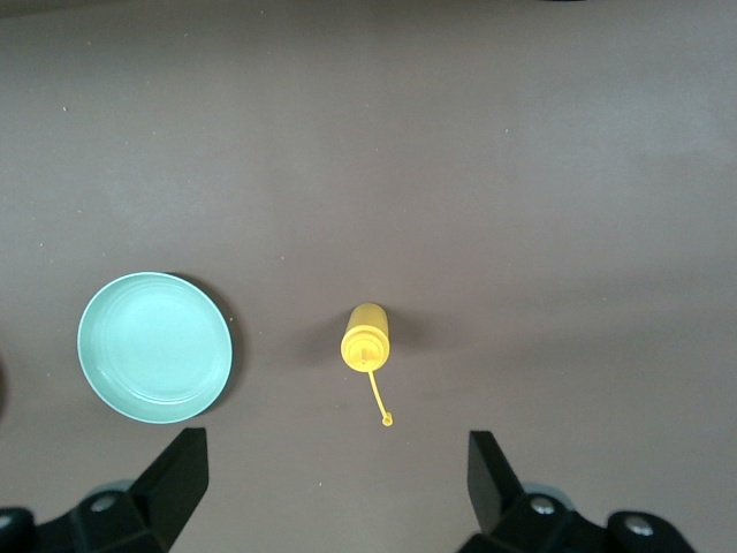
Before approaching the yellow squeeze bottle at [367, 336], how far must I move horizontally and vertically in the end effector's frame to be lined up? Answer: Aligning the claw with the yellow squeeze bottle at [367, 336] in the gripper's own frame takes 10mm to the right and 27mm down.
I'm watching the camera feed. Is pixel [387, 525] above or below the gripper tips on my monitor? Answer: Pixel [387, 525] appears below the gripper tips in the picture.
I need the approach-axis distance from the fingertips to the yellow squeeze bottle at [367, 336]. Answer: The approach-axis offset between the TCP and the yellow squeeze bottle at [367, 336] is 262mm.
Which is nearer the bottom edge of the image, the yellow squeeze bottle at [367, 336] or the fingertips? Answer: The fingertips are closer to the bottom edge than the yellow squeeze bottle at [367, 336].
